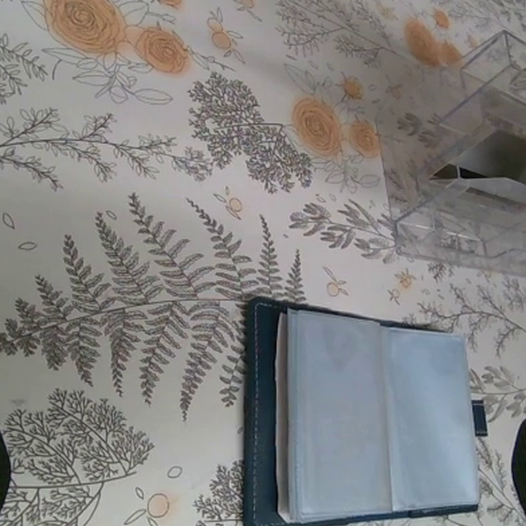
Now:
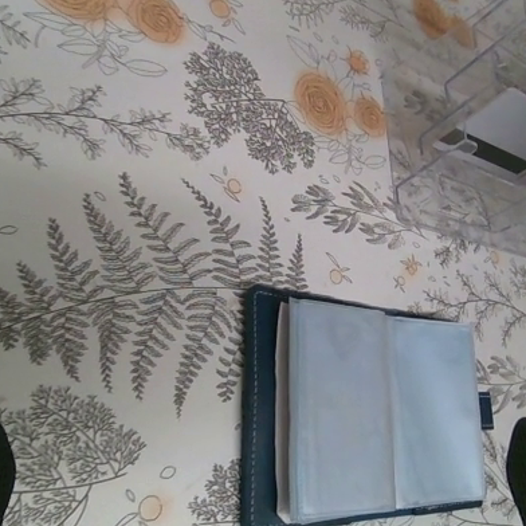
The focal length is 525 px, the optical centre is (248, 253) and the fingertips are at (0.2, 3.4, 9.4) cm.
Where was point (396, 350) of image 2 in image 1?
[391, 360]
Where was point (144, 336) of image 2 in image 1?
[152, 344]
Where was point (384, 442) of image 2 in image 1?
[380, 447]
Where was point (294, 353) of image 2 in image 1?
[292, 361]
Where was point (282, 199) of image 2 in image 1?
[281, 216]
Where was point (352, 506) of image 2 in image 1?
[349, 507]
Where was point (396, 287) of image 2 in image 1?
[391, 299]
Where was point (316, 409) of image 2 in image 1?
[314, 414]
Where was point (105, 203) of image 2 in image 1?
[116, 221]
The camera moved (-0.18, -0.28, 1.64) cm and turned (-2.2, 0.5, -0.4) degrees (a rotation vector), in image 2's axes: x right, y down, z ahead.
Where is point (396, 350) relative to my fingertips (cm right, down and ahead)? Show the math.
In image 1: (391, 360)
Lens distortion: small
With the camera's turn undone = (391, 360) rotated by (2.2, -0.5, 0.4) degrees = (384, 340)
Disparity in x = 384 − 396 = -12 px
Pixels from centre = 384 − 248 = 136 px
Depth = (focal length × move right − pixels from centre × move ahead) ÷ disparity = (525 × (-0.18) − 136 × 1.64) ÷ (-12) = (-94.5 − 223.04) ÷ (-12) = -317.54 ÷ (-12) = 26.5 cm
Right of the camera = (x − centre x) × depth ÷ focal length = (396 − 248) × 26.5 ÷ 525 = 7.5 cm
Down from the camera = (y − centre y) × depth ÷ focal length = (350 − 253) × 26.5 ÷ 525 = 4.9 cm
From the fingertips = (right, down, depth) − fingertips = (7.5, 4.9, 26.5) − (0.2, 3.4, 9.4) = (7.3, 1.5, 17.1) cm
Between the fingers? no
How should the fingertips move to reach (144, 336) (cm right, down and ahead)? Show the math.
In image 1: (152, 344)
Lens distortion: small
With the camera's turn undone = (152, 344) rotated by (2.2, -0.5, 0.4) degrees = (147, 323)
Disparity in y = 323 − 336 = -13 px
Pixels from centre = 323 − 253 = 70 px
Depth = (focal length × move down − pixels from centre × move ahead) ÷ disparity = (525 × (-0.28) − 70 × 1.64) ÷ (-13) = (-147 − 114.8) ÷ (-13) = -261.8 ÷ (-13) = 20.1 cm
Right of the camera = (x − centre x) × depth ÷ focal length = (144 − 248) × 20.1 ÷ 525 = -4.0 cm
Down from the camera = (y − centre y) × depth ÷ focal length = (336 − 253) × 20.1 ÷ 525 = 3.2 cm
From the fingertips = (right, down, depth) − fingertips = (-4.0, 3.2, 20.1) − (0.2, 3.4, 9.4) = (-4.2, -0.2, 10.7) cm
Between the fingers? no
